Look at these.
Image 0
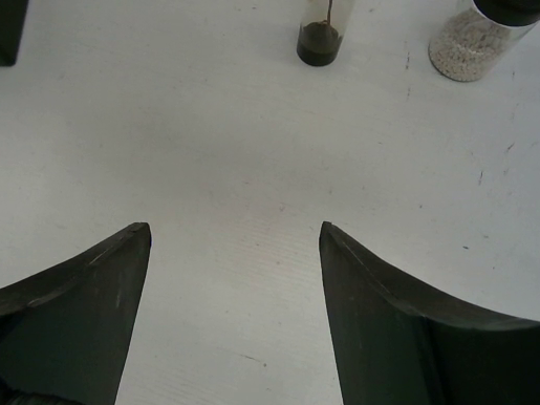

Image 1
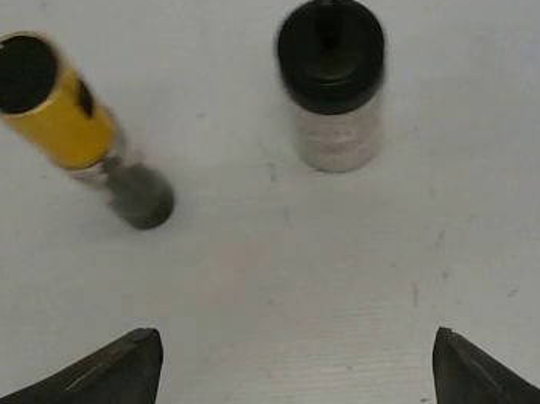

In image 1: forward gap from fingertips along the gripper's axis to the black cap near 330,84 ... 21 centimetres
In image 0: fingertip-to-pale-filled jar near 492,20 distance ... 31 centimetres
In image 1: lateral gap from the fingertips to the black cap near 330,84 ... right by 1 centimetre
